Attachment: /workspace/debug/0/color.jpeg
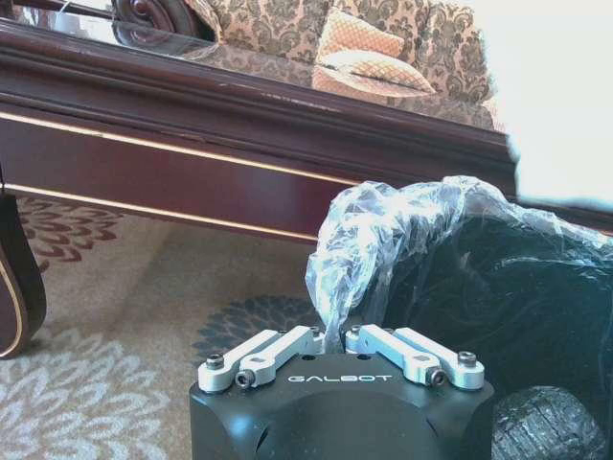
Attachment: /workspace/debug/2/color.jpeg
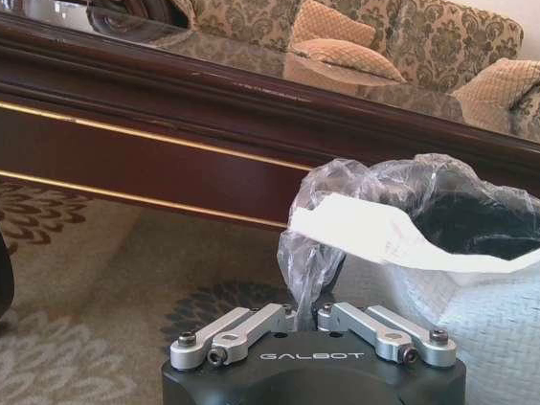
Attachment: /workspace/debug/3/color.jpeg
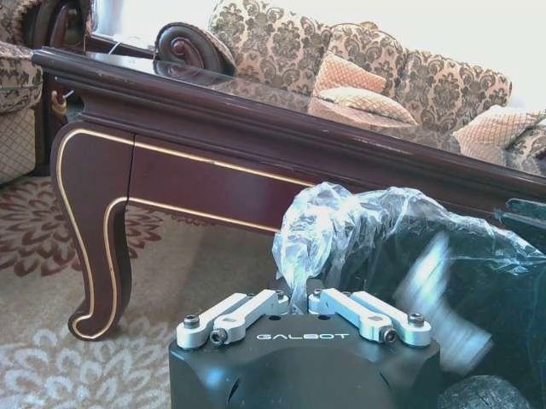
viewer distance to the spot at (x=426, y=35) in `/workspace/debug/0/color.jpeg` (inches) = 76.7
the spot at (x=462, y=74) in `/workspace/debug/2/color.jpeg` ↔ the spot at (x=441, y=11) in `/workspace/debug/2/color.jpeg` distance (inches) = 13.5
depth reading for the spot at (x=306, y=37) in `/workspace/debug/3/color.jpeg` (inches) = 78.8
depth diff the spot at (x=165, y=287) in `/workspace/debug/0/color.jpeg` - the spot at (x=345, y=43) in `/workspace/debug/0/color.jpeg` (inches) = -39.6
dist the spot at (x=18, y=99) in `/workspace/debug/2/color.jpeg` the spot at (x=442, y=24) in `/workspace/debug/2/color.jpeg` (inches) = 82.3
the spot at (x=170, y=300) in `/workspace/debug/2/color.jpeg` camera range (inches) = 31.0
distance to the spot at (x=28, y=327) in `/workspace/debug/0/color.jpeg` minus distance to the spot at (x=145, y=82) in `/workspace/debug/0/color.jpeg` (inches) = 7.0
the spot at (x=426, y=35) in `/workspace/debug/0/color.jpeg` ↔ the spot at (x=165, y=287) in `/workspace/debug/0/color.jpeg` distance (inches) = 73.1
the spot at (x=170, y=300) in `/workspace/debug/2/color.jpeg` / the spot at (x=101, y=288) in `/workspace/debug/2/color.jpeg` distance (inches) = 5.6
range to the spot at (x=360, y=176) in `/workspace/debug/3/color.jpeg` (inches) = 20.5
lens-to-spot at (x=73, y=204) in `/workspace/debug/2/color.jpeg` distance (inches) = 40.8
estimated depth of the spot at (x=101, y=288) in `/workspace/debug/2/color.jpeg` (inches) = 30.5
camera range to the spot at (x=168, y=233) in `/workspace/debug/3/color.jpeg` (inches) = 41.6
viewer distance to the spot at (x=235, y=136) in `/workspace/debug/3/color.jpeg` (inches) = 19.3
